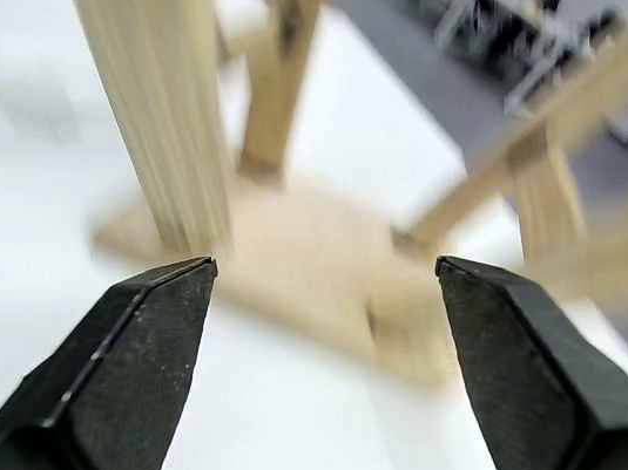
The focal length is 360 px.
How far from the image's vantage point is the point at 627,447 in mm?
74

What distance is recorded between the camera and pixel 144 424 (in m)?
0.068

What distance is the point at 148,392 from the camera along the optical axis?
0.225ft

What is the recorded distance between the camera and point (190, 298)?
9.0 cm

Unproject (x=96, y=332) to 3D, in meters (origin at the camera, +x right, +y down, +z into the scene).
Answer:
(-0.036, 0.016, 0.060)

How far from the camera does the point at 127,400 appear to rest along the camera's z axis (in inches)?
2.46

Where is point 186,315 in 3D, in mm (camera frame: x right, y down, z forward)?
(-31, 19, 86)

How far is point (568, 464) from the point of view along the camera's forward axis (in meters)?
0.084

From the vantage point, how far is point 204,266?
0.098m

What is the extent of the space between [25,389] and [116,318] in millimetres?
15

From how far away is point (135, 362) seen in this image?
6.5 centimetres

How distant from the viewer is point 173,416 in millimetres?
81

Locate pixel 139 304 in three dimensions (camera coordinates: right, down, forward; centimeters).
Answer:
(-3.2, 1.3, 6.7)
